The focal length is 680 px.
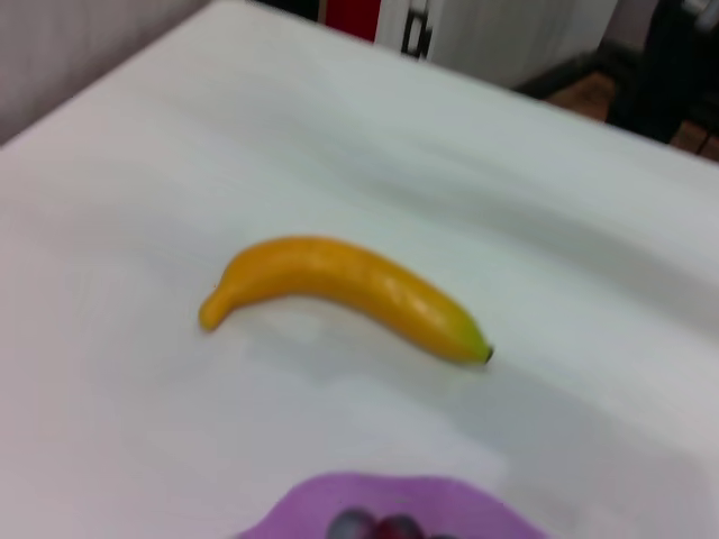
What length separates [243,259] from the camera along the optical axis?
1.374 ft

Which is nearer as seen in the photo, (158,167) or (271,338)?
(271,338)

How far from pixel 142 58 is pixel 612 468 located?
0.49 meters

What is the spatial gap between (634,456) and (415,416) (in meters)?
0.13

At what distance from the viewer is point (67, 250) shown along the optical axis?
439 mm

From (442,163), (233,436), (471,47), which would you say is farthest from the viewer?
(471,47)

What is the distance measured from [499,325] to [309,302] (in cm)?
12.4

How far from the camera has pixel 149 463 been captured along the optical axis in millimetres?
350

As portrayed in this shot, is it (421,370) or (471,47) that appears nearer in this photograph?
(421,370)

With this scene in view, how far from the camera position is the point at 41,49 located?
0.55m

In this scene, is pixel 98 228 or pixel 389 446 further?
pixel 98 228

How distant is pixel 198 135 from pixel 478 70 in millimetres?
829

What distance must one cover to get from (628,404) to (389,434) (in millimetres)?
150

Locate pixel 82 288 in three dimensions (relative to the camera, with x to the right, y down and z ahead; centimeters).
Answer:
(-16.4, 0.9, 42.1)

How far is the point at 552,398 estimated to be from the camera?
1.345ft

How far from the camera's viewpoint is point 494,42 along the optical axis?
124.5 centimetres

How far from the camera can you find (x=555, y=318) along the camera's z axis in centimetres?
45.3

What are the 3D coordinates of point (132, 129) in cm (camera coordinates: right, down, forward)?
(-16.9, -11.0, 53.0)

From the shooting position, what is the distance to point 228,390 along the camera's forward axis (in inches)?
15.14

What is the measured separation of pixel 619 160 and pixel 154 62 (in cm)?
40.7

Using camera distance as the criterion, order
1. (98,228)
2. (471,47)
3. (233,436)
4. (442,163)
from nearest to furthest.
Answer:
(233,436) → (98,228) → (442,163) → (471,47)

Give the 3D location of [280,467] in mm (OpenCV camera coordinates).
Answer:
(-37, 102, 357)

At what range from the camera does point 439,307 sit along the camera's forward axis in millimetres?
403
